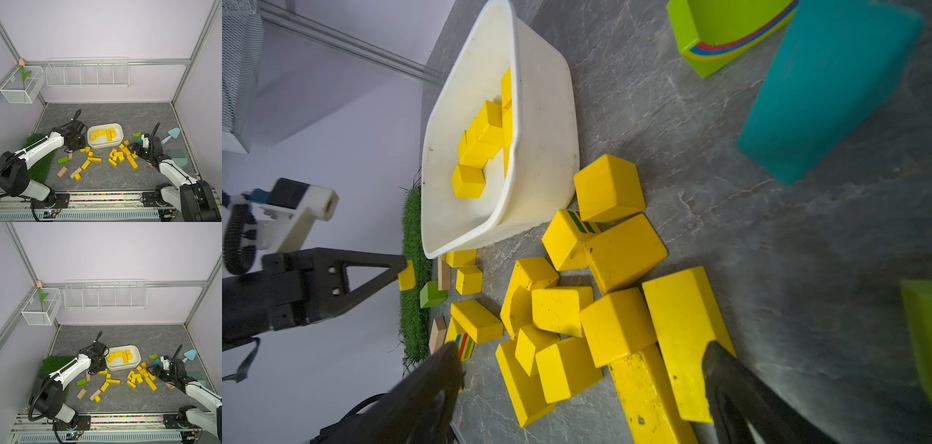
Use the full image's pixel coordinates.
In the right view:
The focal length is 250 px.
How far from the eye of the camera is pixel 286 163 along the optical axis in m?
0.559

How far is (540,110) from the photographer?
164 millimetres

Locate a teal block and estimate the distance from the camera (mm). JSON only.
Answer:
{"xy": [829, 88], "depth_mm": 78}

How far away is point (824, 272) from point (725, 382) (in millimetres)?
57

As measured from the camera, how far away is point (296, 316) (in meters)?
0.232

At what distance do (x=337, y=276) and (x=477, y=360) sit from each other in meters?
0.182

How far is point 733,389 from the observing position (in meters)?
0.080

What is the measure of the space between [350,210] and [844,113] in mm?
847

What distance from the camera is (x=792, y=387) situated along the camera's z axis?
0.332 feet

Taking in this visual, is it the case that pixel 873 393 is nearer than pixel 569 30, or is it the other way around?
pixel 873 393

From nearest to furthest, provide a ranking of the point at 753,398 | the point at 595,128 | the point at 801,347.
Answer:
the point at 753,398, the point at 801,347, the point at 595,128

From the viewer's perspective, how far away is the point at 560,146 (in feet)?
0.574

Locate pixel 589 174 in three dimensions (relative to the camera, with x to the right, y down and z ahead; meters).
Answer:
(0.007, -0.023, 0.150)

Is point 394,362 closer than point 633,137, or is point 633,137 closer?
point 633,137

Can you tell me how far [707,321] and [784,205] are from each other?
0.057m

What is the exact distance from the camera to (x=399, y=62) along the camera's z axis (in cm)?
67.6

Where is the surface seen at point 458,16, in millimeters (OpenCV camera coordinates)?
(-232, -357, 479)

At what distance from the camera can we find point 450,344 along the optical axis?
0.305 ft
